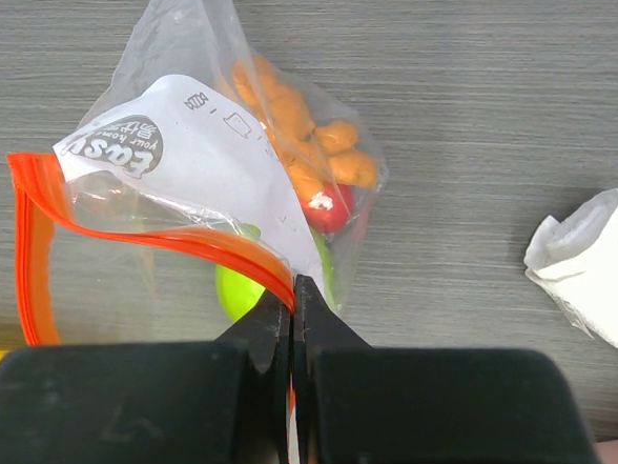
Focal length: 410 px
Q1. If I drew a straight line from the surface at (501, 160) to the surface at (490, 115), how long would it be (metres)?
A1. Roughly 0.036 metres.

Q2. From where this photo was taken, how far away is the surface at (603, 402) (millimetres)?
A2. Roughly 315 millimetres.

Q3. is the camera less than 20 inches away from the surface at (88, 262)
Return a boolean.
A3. True

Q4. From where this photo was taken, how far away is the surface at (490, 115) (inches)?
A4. Roughly 12.7 inches.

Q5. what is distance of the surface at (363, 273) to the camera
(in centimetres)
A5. Roughly 33.0 centimetres.

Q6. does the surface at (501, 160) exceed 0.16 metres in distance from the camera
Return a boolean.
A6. True

